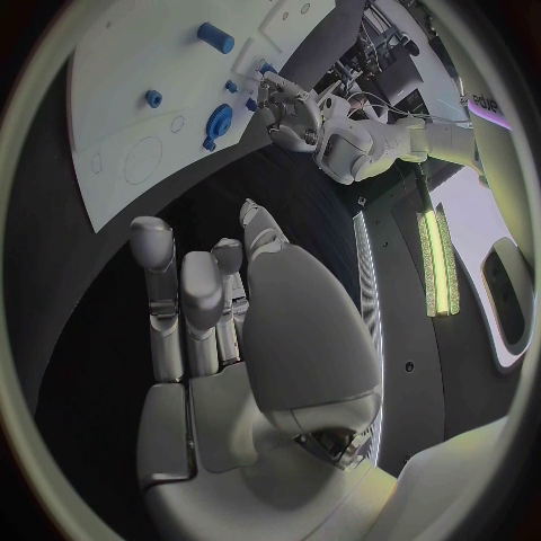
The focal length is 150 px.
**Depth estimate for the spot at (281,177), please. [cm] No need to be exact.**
Around 138 cm.

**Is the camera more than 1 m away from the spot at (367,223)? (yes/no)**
yes

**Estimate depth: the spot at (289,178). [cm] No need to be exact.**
Depth: 147 cm.

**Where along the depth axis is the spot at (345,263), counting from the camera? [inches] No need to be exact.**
66 in.

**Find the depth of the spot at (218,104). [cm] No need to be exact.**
Around 19 cm.

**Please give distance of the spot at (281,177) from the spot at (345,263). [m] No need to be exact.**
roughly 1.08 m

